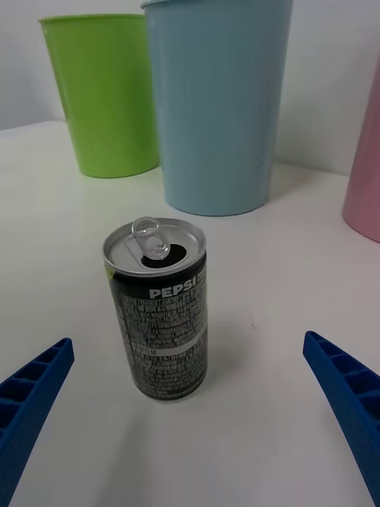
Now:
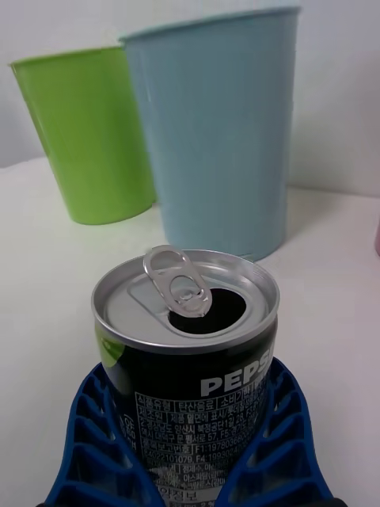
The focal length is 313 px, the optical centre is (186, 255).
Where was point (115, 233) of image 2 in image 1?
[120, 186]
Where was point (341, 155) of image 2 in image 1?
[327, 136]
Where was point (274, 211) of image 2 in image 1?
[257, 172]
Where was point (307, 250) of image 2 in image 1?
[283, 211]
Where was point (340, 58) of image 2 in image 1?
[332, 47]
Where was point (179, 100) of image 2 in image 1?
[184, 64]
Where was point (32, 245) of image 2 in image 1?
[45, 190]
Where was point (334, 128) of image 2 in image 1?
[322, 111]
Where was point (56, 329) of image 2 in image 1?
[64, 250]
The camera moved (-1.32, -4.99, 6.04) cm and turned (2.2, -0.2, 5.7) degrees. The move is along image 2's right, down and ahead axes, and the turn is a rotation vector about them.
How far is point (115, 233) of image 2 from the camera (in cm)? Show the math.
Match in image 1: (120, 186)
Lens distortion: small
With the camera's turn undone = (120, 186) rotated by (-2.2, 0.2, -5.7) degrees = (116, 205)
Parallax in y = 205 - 233 = -28 px
Pixels from centre = 205 - 255 = -50 px
Depth = (focal length * move down - pixels from centre * move ahead) / parallax = (313 * (-4.99) - (-50) * 6.04) / (-28) = (-1561.87 - (-302)) / (-28) = -1259.87 / (-28) = 45.0 cm
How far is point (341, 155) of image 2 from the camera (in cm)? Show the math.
Match in image 1: (327, 136)
Lens distortion: small
With the camera's turn undone = (327, 136) rotated by (-2.2, 0.2, -5.7) degrees = (314, 136)
Parallax in x = 314 - 341 = -27 px
Pixels from centre = 314 - 186 = 128 px
Depth = (focal length * move right - pixels from centre * move ahead) / parallax = (313 * (-1.32) - 128 * 6.04) / (-27) = (-413.16 - 773.12) / (-27) = -1186.28 / (-27) = 43.9 cm
